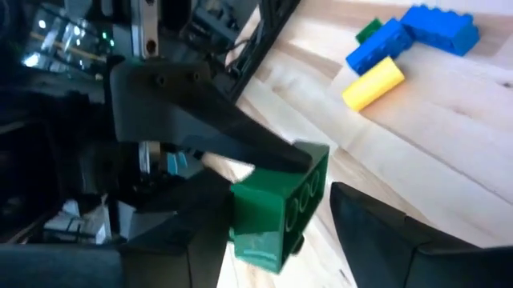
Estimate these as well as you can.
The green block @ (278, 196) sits 0.02 m from the gripper's fingertips.
